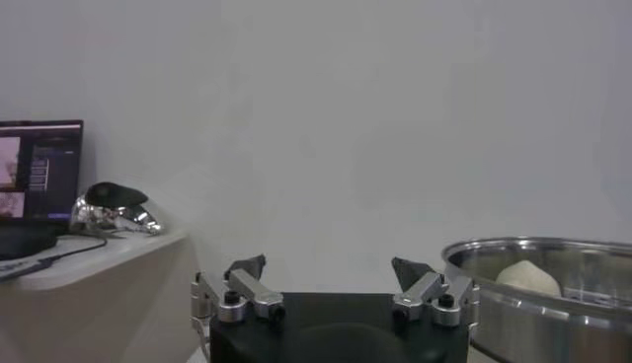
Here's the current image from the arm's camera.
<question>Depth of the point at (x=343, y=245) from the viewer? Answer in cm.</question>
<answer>I'd estimate 71.4 centimetres.</answer>
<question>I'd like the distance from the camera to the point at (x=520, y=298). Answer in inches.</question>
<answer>Depth: 11.1 inches.</answer>
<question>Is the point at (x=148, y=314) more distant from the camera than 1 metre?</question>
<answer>No</answer>
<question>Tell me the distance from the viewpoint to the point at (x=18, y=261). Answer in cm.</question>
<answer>48.0 centimetres, roughly.</answer>
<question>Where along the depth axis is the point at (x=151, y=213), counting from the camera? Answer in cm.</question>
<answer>70.4 centimetres from the camera.</answer>
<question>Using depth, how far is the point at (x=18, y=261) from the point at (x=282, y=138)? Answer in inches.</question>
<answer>approx 19.4 inches</answer>
